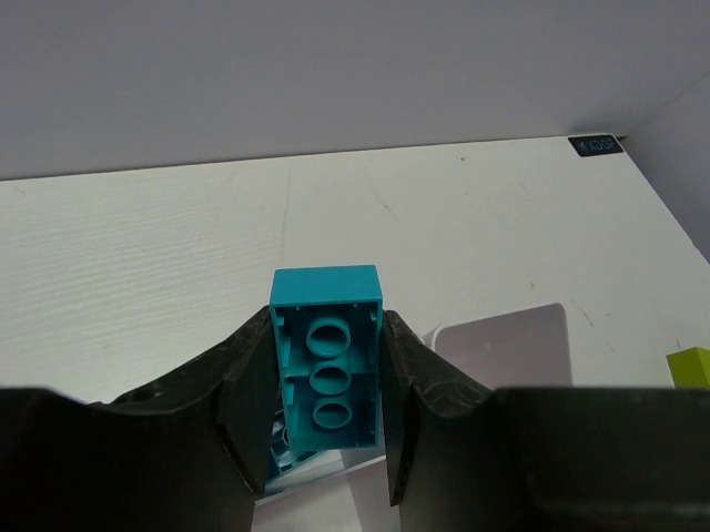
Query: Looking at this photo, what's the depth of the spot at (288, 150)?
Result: around 39cm
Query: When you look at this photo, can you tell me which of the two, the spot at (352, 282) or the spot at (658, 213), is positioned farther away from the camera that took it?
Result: the spot at (658, 213)
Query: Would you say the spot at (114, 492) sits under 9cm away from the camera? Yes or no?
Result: yes
